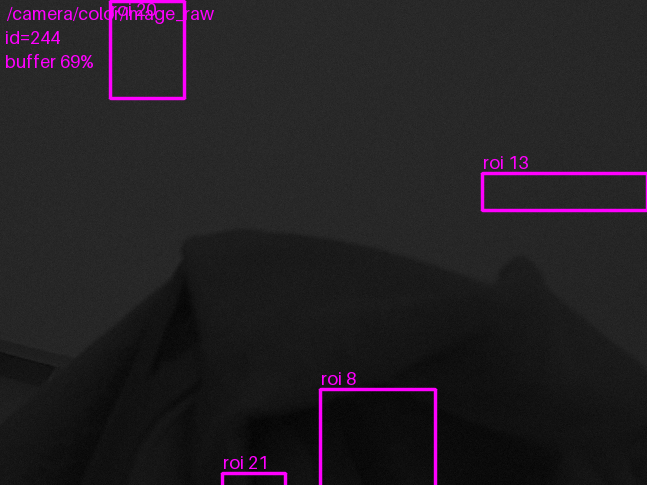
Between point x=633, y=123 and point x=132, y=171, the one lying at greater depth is point x=132, y=171.
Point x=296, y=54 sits 64 centimeters from the camera.
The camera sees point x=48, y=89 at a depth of 71 centimeters.
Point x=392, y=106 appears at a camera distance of 64 centimeters.
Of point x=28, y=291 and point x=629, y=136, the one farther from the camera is point x=28, y=291.
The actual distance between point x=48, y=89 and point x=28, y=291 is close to 27 centimeters.
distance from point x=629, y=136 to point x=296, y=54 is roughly 30 centimeters
